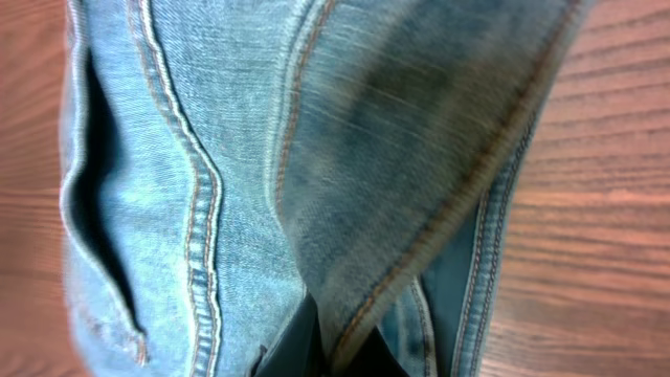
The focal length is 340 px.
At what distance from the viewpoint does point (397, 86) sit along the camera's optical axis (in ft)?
0.564

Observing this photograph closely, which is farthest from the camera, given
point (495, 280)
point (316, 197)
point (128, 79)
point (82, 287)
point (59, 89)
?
point (82, 287)

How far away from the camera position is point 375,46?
0.569ft

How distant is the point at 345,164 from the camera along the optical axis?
0.609ft

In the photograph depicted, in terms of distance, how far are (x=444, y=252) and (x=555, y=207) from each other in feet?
0.178

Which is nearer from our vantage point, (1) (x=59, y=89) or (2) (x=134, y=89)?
(2) (x=134, y=89)

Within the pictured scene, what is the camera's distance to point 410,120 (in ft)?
0.560

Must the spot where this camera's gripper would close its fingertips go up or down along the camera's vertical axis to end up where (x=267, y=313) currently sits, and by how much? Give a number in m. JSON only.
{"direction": "down", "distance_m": 0.049}

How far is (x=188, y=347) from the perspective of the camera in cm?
25.1

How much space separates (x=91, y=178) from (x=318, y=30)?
8.11 inches

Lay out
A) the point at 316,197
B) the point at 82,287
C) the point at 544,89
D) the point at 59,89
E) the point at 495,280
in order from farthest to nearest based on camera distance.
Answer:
the point at 82,287, the point at 59,89, the point at 316,197, the point at 495,280, the point at 544,89

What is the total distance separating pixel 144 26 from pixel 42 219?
0.196m

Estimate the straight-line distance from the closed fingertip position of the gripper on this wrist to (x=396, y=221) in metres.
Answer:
0.090

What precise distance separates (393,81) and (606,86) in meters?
0.091

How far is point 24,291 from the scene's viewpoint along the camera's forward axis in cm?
31.3

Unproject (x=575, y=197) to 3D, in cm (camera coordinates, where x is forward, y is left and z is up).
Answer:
(15.1, -10.9, -0.5)

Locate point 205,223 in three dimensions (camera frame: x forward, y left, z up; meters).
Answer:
(0.225, 0.084, -0.024)

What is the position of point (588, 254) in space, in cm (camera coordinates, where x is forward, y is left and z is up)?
(15.3, -11.7, -3.1)

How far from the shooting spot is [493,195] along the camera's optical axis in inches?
6.34

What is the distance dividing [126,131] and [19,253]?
0.609 ft

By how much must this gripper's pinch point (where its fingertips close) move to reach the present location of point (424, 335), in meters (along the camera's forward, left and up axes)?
(0.083, -0.049, -0.043)

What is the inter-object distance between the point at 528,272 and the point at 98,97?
28.8cm

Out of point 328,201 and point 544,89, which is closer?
point 544,89

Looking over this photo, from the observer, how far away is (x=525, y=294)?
16.5 centimetres

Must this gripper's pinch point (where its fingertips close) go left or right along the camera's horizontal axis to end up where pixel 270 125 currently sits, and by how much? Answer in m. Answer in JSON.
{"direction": "left", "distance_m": 0.036}

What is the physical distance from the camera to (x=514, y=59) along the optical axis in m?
0.149
